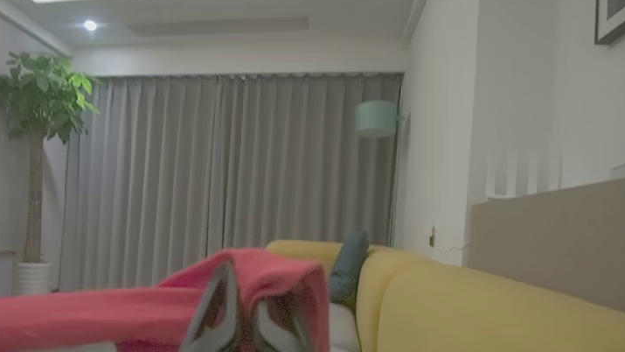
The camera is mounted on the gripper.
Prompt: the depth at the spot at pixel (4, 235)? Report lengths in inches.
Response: Estimated at 117.5 inches.

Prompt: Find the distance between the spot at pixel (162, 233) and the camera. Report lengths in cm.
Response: I'd estimate 370.0 centimeters.

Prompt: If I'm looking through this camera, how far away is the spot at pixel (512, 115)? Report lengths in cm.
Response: Somewhere near 174.8 centimeters.

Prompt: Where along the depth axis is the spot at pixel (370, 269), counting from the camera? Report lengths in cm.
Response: Approximately 199.5 centimeters.

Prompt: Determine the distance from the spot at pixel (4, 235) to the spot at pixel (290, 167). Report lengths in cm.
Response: Estimated: 235.8 centimeters.

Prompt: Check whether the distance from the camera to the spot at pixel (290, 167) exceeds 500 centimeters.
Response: no

